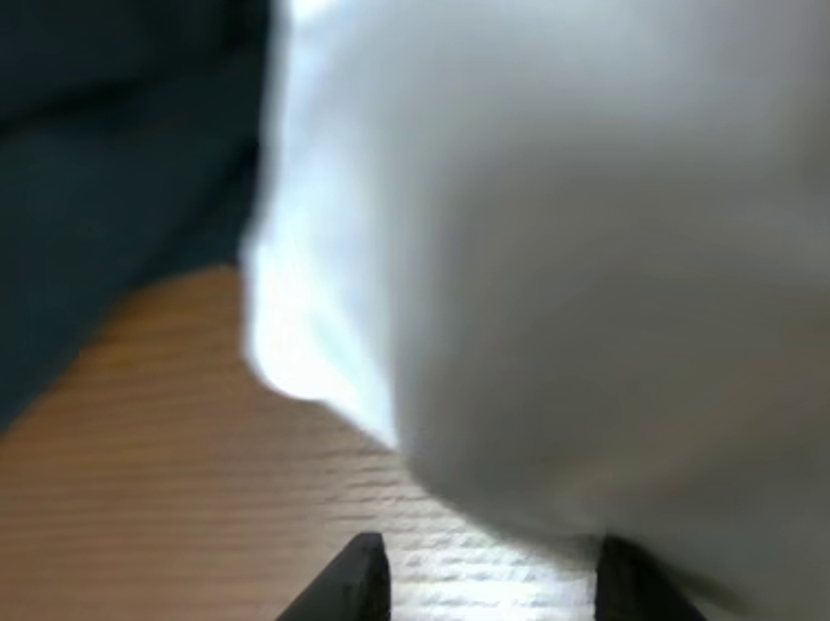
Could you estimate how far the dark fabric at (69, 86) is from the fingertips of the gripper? 14.7 cm.
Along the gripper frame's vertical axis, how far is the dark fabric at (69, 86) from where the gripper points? Up: 5.4 cm.
